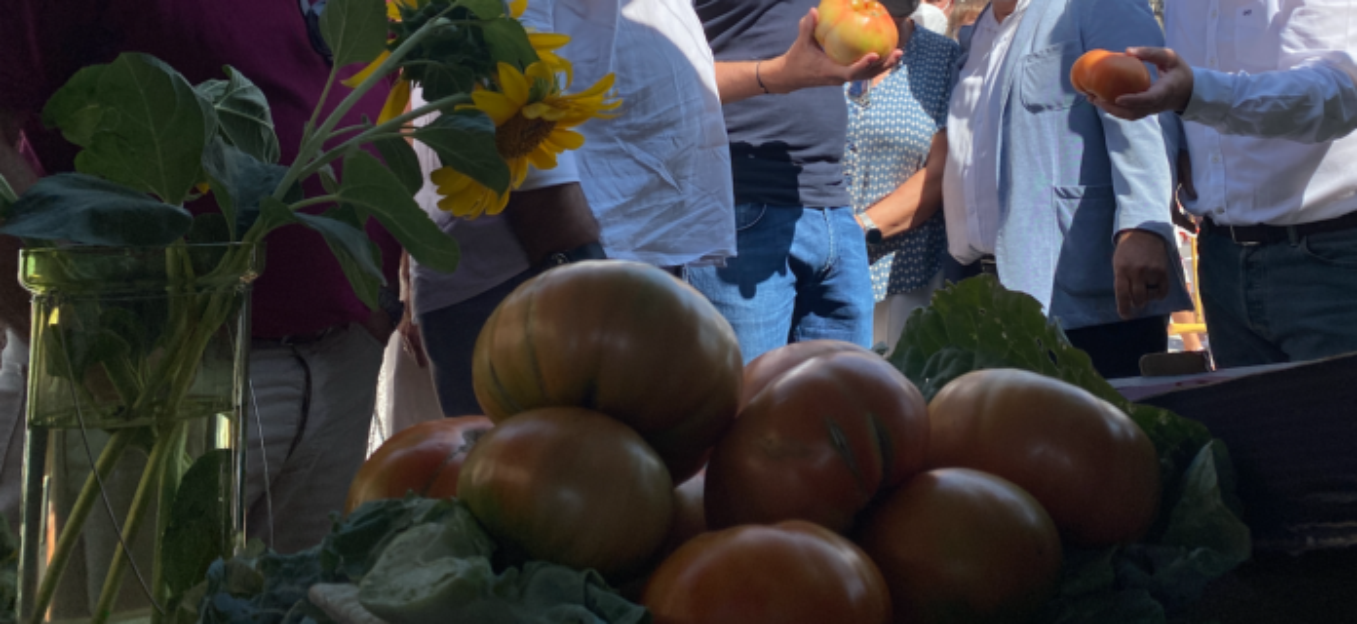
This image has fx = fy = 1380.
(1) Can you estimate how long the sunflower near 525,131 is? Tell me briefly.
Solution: Approximately 13.1 centimetres.
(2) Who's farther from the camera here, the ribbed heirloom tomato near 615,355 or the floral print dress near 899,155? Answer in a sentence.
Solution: I'd go with the floral print dress.
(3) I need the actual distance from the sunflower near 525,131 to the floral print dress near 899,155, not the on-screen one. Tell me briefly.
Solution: roughly 119.0 centimetres
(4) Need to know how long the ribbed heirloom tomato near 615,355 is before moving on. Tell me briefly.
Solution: close to 13.7 centimetres
